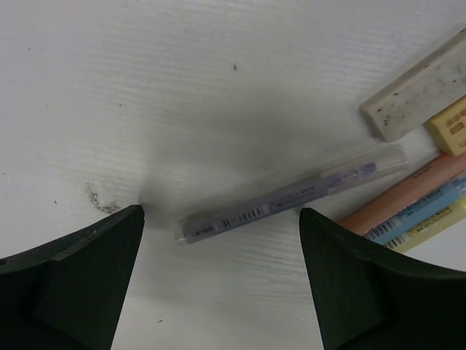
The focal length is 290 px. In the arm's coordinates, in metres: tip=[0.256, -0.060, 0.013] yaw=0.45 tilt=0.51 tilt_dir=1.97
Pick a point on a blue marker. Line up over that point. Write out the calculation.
Blue marker: pixel (452, 191)
Where the gripper would land: (219, 212)
Error right in the picture ≈ 0.114 m
Error up in the picture ≈ 0.015 m
Picture right, in the arm's axes = (cos(yaw), sin(yaw)) = (cos(0.45), sin(0.45)) = (0.900, 0.435)
Picture up, in the arm's axes = (-sin(yaw), cos(yaw)) = (-0.435, 0.900)
Move = error right × picture right + error up × picture up = 0.114 × (0.900, 0.435) + 0.015 × (-0.435, 0.900) = (0.096, 0.063) m
Goal = tip + move = (0.256, -0.060) + (0.096, 0.063) = (0.352, 0.003) m
Length of the move = √(0.096² + 0.063²) = 0.115 m
Lined up already (within 0.02 m)? 0.115 ≥ 0.02, so no
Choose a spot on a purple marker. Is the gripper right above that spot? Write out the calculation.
Purple marker: pixel (389, 160)
Where the gripper would land: (219, 212)
Error right in the picture ≈ 0.083 m
Error up in the picture ≈ 0.029 m
Picture right, in the arm's axes = (cos(yaw), sin(yaw)) = (cos(0.45), sin(0.45)) = (0.900, 0.435)
Picture up, in the arm's axes = (-sin(yaw), cos(yaw)) = (-0.435, 0.900)
Move = error right × picture right + error up × picture up = 0.083 × (0.900, 0.435) + 0.029 × (-0.435, 0.900) = (0.062, 0.062) m
Goal = tip + move = (0.256, -0.060) + (0.062, 0.062) = (0.318, 0.002) m
Length of the move = √(0.062² + 0.062²) = 0.088 m
Lined up (within 0.02 m)? 0.088 ≥ 0.02, so no
